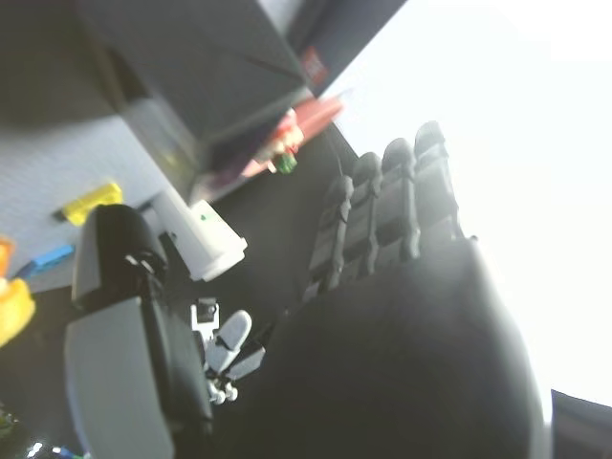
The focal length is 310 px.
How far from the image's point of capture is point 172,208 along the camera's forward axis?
43.0cm
